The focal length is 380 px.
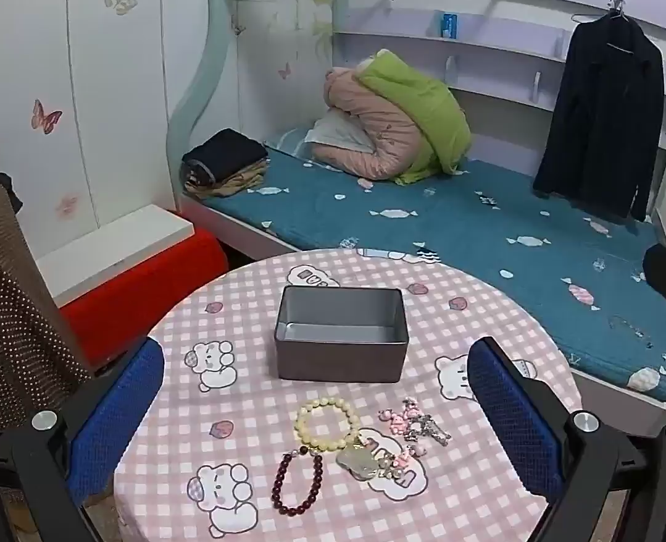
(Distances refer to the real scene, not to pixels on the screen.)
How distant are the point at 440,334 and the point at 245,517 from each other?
33.2 centimetres

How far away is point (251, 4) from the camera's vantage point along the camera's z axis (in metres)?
1.41

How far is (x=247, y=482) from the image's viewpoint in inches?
12.60

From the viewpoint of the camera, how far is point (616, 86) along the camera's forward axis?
1046mm

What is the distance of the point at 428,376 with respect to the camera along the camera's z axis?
43.5 cm

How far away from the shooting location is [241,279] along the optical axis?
0.58 m

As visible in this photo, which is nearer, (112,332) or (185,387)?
(185,387)

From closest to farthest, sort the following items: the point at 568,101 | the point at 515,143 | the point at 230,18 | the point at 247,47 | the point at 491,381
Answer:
the point at 491,381 → the point at 568,101 → the point at 230,18 → the point at 247,47 → the point at 515,143

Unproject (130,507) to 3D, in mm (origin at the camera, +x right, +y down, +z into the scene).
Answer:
(-190, 236, 277)

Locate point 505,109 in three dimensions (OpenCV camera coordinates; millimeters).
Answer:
(873, -781, 1631)

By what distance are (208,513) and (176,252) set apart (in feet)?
3.64

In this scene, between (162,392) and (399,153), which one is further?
(399,153)

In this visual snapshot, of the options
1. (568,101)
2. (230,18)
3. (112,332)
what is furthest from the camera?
(230,18)

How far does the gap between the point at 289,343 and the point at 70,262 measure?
112.6cm

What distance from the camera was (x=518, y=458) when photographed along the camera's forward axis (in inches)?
2.96

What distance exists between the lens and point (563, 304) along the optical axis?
0.93m

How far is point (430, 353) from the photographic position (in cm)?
46.5

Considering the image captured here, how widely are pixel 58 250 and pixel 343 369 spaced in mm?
1295

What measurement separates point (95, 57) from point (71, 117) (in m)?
0.24

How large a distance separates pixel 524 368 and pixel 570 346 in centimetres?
51.0

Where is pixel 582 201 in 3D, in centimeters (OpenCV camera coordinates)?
(116.7, -29.0, 146.9)

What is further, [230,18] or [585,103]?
[230,18]

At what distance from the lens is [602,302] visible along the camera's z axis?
3.015 feet
